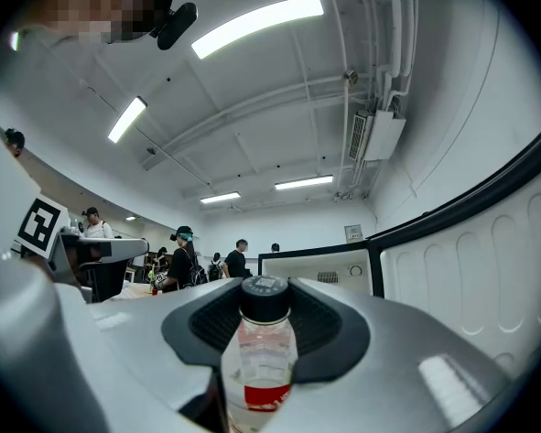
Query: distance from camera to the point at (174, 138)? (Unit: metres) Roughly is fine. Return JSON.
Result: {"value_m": 2.3}
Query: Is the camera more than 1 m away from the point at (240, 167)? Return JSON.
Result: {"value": true}
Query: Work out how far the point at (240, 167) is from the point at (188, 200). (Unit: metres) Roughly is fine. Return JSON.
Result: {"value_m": 2.4}
